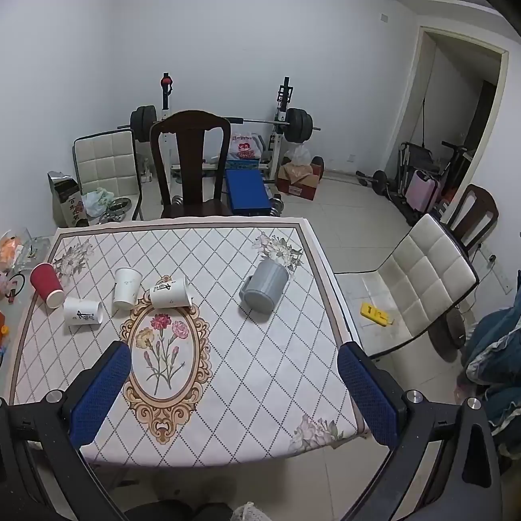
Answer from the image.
- Which 3D move takes the red cup at (43, 277) to the grey mug at (261, 291), stated as camera left/right, up/down and forward/back distances? (Unit: inches) Count right and up and forward as positive.
= 22.5, -1.1, 0.9
- Is the grey mug too wide for the jaws at an opening of 2 inches? Answer yes or no.
= Yes.
